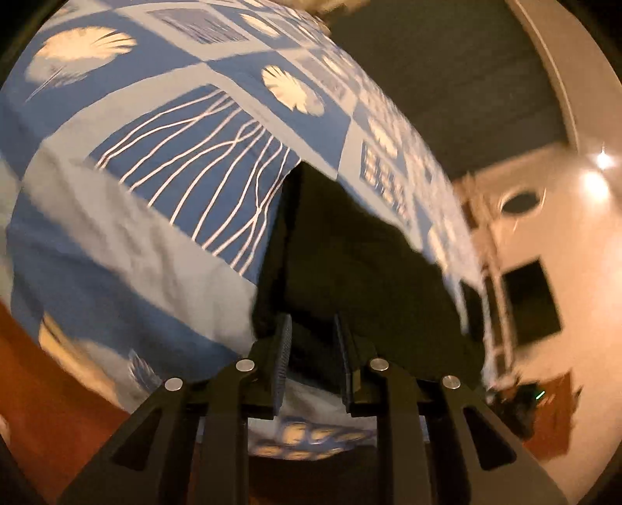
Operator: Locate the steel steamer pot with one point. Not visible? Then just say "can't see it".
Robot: can't see it
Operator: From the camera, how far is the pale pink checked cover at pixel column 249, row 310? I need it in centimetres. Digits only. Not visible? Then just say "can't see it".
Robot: can't see it
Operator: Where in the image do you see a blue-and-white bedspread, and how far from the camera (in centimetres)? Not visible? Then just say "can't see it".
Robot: column 128, row 218, 11.4 centimetres
